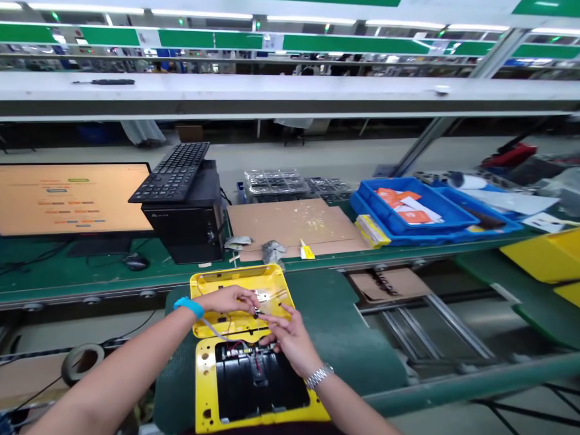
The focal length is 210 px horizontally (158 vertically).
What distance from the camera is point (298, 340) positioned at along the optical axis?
380 mm

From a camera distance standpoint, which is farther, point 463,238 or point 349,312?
point 463,238

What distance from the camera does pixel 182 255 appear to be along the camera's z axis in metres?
0.63

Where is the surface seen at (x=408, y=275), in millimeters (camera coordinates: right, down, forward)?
(535, 362, 1091)

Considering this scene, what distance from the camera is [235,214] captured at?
0.90m

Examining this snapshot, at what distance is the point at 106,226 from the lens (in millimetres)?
593

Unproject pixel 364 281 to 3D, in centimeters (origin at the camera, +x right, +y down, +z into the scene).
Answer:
(32.2, 37.8, 100.3)

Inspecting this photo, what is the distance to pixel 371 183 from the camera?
996mm

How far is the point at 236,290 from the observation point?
449mm

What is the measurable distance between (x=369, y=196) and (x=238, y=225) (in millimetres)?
583

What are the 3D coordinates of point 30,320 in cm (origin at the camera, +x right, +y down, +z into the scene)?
(-146.7, 78.6, 88.4)

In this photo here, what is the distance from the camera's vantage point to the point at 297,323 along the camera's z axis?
421 mm

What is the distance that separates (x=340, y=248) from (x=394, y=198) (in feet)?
1.29

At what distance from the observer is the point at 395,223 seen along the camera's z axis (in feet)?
2.80

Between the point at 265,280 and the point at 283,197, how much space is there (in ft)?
3.55

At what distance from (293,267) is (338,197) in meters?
1.12

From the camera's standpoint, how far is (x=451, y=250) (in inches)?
37.00

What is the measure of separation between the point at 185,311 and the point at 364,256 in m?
0.70

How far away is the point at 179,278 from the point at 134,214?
1.048 feet
